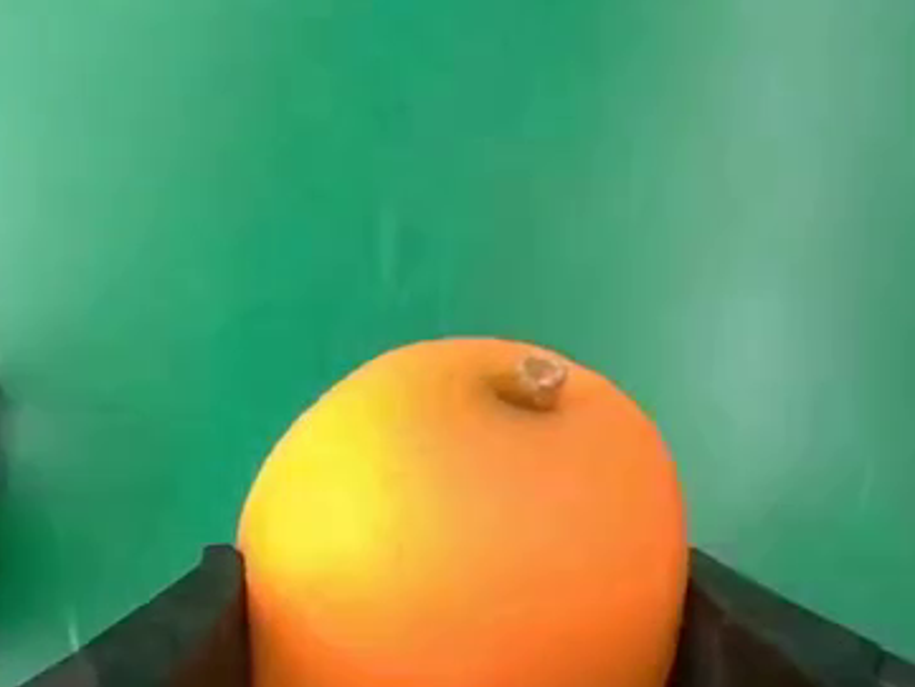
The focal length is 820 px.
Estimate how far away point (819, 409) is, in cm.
18.2
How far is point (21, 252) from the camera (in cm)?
24.0
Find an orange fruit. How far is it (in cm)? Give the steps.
Location: (465, 536)
Opposite edges: (250, 617), (683, 596)
Span in pixels = sqrt((683 - 250)**2 + (617 - 596)**2) = 434 px
Real span ~ 4.7 cm
Depth = focal length * real span / span in pixels = 820 * 4.7 / 434 = 8.9 cm
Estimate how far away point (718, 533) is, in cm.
18.7
